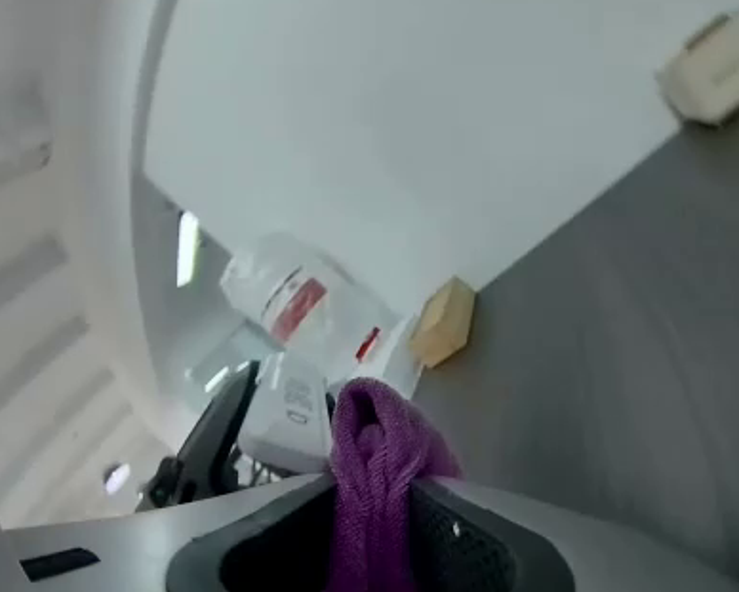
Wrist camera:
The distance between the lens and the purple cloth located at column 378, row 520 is 80 mm.
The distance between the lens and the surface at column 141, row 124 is 897 mm.
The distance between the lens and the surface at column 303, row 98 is 674 mm.
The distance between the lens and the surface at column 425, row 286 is 808 mm.
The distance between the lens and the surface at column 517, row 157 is 557 mm.
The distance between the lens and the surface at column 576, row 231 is 500 mm.
